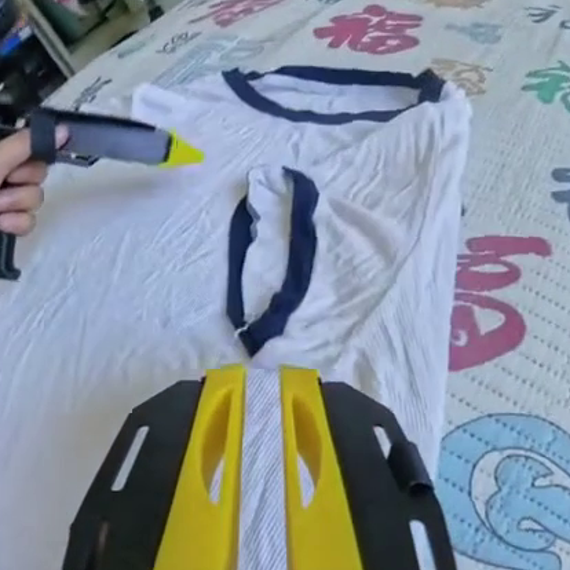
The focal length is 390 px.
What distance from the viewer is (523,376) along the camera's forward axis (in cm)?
19.9

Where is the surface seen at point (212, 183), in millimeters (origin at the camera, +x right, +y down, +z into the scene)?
(-65, -95, 353)

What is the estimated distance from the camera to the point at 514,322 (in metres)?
0.216

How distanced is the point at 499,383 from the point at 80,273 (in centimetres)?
35.7

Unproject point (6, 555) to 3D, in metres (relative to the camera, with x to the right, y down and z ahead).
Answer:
(-0.230, 0.204, 0.208)

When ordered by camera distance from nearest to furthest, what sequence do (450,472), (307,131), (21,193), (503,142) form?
(450,472), (21,193), (503,142), (307,131)

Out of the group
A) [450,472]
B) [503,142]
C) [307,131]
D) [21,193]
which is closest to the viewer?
[450,472]

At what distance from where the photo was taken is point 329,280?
0.871ft

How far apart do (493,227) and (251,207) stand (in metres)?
0.187

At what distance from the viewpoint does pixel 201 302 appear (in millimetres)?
283

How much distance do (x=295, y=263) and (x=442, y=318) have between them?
10.6 centimetres

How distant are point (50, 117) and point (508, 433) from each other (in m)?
0.349

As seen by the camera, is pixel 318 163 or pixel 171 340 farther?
pixel 318 163

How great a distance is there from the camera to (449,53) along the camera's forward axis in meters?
0.395

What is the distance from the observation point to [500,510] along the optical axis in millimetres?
163

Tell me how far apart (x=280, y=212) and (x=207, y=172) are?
10.1 cm

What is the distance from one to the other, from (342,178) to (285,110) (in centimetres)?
12.7

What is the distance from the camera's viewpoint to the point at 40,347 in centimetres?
30.9

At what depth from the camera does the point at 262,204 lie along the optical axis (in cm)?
32.1

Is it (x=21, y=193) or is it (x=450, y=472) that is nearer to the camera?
(x=450, y=472)

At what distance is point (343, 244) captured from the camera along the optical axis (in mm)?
279

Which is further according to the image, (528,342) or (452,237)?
(452,237)

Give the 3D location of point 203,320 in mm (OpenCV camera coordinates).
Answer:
(-59, 24, 274)
